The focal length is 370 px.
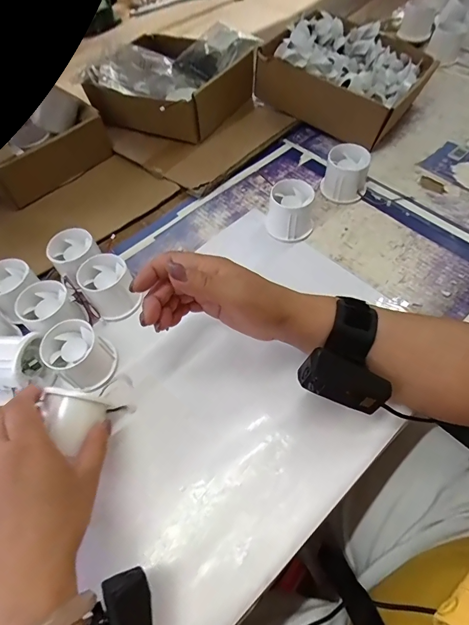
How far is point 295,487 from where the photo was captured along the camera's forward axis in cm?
31.5

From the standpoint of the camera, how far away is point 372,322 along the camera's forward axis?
31.0 centimetres

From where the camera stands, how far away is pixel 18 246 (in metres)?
0.506

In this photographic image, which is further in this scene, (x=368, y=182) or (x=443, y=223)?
(x=368, y=182)

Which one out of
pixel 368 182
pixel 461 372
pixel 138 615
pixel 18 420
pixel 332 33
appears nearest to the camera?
pixel 138 615

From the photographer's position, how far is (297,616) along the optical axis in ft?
1.440

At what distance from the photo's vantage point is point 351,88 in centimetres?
50.8

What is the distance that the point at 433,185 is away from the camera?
49.7cm

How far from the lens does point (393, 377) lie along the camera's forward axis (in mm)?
312

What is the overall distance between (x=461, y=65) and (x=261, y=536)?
805 mm

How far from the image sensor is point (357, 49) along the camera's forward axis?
580mm

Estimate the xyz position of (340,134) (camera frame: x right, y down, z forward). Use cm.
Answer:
(15.5, -26.1, 54.5)

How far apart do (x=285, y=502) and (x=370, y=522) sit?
0.653 ft

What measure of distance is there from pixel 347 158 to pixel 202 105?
0.215 meters

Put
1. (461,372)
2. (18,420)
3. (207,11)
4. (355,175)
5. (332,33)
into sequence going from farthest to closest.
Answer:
(207,11), (332,33), (355,175), (461,372), (18,420)

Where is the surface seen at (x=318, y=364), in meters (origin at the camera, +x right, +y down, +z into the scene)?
(0.065, 0.040, 0.287)

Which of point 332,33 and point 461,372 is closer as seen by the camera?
point 461,372

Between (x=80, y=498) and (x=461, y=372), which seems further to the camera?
(x=461, y=372)

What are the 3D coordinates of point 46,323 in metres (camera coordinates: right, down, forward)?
(-0.185, 0.011, 0.367)

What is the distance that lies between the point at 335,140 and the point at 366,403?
418 mm

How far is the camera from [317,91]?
0.513 meters

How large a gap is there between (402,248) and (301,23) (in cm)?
38.0

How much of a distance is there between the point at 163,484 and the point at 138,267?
0.243 m
